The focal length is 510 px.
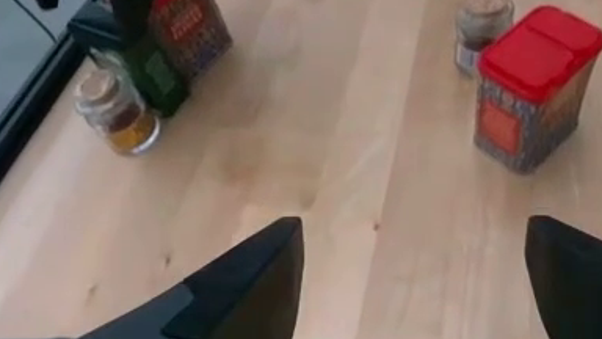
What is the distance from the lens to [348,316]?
11.56 inches

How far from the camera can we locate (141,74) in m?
0.382

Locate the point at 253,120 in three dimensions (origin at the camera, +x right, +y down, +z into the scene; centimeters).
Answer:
(-3.5, -3.8, 39.6)

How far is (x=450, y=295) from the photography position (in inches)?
11.21

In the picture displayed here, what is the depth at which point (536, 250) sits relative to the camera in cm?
9.4

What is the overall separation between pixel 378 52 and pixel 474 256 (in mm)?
188

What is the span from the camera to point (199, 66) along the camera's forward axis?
0.431m

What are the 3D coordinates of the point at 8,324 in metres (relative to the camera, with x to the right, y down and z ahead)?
(-0.184, 0.098, 0.349)

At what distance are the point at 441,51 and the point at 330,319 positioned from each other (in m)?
0.223

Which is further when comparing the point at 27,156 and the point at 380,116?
the point at 27,156

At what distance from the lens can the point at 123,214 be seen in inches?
14.78

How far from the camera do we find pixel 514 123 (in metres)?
0.280

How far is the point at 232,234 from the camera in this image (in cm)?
34.4

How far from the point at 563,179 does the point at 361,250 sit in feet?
0.446

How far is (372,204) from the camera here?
330mm

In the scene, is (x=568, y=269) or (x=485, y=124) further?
(x=485, y=124)

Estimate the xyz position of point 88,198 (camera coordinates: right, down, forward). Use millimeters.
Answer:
(-153, 21, 391)

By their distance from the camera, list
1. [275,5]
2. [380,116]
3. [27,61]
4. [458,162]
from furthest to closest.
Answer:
[27,61] → [275,5] → [380,116] → [458,162]

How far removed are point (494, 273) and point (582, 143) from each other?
0.364 ft

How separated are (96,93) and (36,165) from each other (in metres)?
0.100

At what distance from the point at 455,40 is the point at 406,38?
39 mm

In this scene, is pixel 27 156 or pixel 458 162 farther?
pixel 27 156

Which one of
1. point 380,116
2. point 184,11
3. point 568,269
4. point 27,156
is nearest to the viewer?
point 568,269
